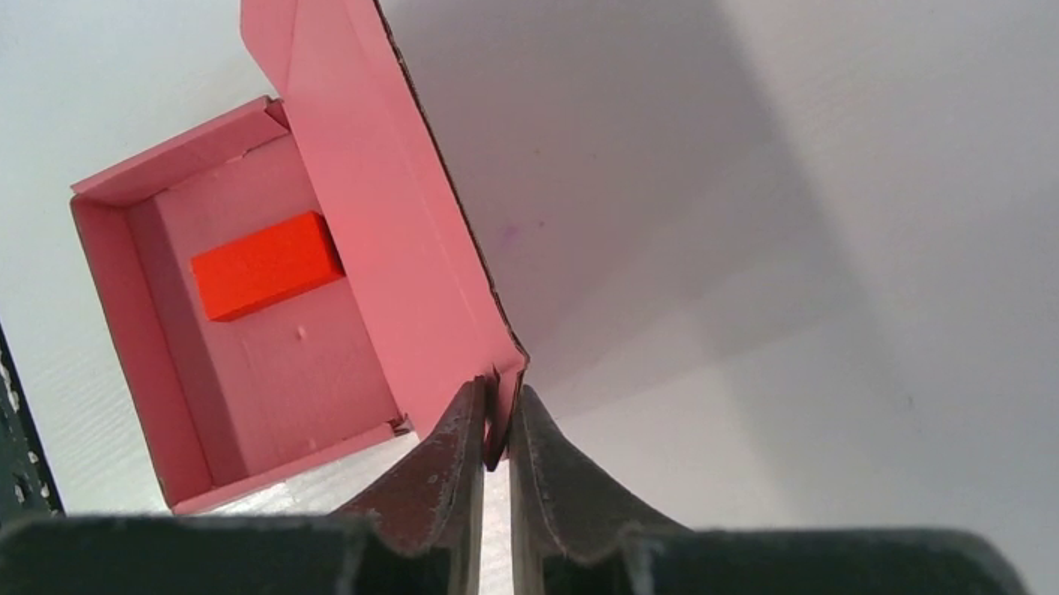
Along whichever side is longest, how long is the small red block? -> 0.052 m
how wide is the small red block, more than 0.039 m? -> no
